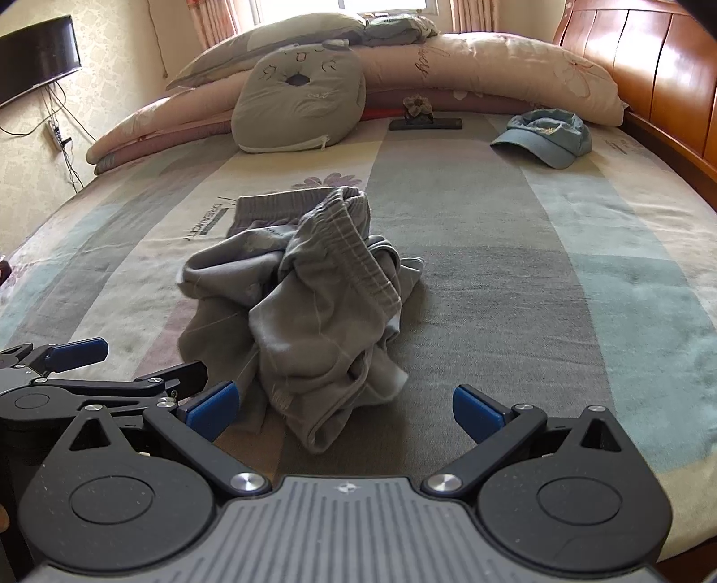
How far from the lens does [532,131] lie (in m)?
0.477

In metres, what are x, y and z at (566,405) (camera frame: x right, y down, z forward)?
(0.154, 0.068, 0.192)

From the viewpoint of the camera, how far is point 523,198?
0.382 m

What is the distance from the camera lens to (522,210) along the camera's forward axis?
363mm

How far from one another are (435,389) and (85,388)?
0.681ft

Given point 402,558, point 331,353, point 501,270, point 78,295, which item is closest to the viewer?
point 402,558

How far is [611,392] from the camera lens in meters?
0.188

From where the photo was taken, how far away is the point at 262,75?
650 millimetres

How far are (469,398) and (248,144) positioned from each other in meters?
0.717

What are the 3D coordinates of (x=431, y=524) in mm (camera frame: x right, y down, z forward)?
(14, 36, 46)

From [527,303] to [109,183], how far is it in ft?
3.956

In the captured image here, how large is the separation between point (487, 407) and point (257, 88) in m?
0.826

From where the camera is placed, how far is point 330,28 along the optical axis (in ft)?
2.196

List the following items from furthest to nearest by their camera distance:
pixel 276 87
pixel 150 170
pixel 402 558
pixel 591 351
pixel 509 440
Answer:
pixel 150 170, pixel 276 87, pixel 591 351, pixel 509 440, pixel 402 558

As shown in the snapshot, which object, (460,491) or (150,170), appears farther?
(150,170)

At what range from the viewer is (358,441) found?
204 mm

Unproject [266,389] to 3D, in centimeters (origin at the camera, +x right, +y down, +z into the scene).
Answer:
(-5.4, 5.3, 21.2)

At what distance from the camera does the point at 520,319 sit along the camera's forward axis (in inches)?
9.87

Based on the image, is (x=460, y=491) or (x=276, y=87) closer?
(x=460, y=491)

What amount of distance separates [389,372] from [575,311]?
18.4cm

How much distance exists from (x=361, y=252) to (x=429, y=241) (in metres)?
0.168

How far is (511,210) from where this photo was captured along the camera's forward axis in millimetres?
365

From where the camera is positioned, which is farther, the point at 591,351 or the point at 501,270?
the point at 501,270
